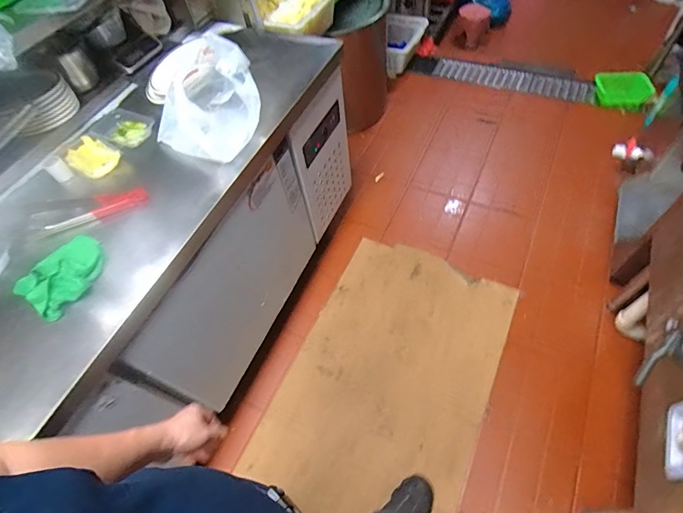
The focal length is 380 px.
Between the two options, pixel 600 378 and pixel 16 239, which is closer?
pixel 16 239

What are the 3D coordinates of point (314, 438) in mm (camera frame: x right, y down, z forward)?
(-90, 618, 1290)

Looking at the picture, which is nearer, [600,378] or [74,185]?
[74,185]

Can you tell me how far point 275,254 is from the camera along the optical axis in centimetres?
120.5

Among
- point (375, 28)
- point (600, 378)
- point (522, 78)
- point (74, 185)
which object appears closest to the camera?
point (74, 185)

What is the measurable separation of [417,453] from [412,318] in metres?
0.471

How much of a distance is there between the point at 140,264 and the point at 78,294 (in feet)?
0.485

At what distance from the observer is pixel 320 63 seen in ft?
3.765

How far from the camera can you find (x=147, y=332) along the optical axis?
2.622 ft

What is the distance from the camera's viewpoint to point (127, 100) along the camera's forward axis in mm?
1132

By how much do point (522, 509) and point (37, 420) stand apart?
4.085 ft

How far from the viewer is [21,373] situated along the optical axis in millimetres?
679

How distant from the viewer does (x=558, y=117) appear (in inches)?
83.52

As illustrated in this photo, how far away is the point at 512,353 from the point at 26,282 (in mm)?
1436

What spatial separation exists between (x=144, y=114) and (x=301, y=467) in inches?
45.77

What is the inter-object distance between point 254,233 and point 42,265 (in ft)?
1.570

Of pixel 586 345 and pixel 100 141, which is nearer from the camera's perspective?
pixel 100 141

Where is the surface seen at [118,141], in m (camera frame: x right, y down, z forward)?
(-0.586, -0.300, 0.999)

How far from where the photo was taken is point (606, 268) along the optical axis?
4.977 feet

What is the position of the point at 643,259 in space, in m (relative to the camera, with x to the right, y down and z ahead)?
(0.964, 0.011, 1.216)

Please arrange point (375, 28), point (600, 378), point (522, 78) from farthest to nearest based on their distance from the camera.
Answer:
point (522, 78)
point (375, 28)
point (600, 378)

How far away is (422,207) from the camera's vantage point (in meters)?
1.809

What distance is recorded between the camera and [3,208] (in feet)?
2.935
